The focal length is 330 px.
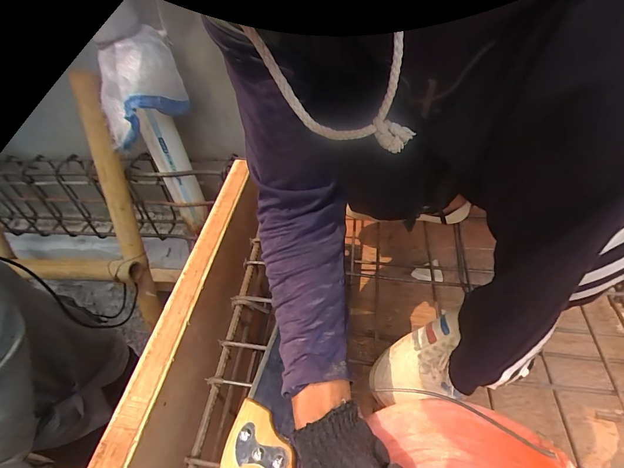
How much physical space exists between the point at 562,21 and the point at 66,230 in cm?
135.7

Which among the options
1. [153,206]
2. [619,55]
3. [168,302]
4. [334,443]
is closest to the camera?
[619,55]

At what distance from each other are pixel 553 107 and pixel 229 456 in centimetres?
43.3

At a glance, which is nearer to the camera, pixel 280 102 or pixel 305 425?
pixel 305 425

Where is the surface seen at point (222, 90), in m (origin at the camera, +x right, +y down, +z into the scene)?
(-0.224, -0.360, 0.827)

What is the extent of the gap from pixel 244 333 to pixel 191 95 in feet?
1.924

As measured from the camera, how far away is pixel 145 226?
43.20 inches

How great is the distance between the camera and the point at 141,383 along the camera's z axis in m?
0.422

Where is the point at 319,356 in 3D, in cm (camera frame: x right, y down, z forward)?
(0.7, 11.3, 30.4)

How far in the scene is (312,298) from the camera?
327 mm

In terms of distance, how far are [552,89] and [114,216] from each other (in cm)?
91.9

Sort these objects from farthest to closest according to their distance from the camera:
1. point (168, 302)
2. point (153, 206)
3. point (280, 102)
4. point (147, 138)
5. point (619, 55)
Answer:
point (153, 206) > point (147, 138) > point (168, 302) > point (280, 102) > point (619, 55)

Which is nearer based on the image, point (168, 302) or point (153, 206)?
point (168, 302)

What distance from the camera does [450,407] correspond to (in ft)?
1.064

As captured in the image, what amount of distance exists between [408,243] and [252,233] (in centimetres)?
33.7

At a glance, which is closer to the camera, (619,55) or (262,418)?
(619,55)

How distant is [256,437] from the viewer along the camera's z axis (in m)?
0.386

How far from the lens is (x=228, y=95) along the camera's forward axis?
0.833m

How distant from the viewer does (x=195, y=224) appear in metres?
0.949

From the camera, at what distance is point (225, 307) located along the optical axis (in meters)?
0.578

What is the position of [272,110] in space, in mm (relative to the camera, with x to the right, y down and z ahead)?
(-37, -116, 309)

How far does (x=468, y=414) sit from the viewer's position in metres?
0.313

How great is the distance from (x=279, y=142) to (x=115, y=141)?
0.590 meters
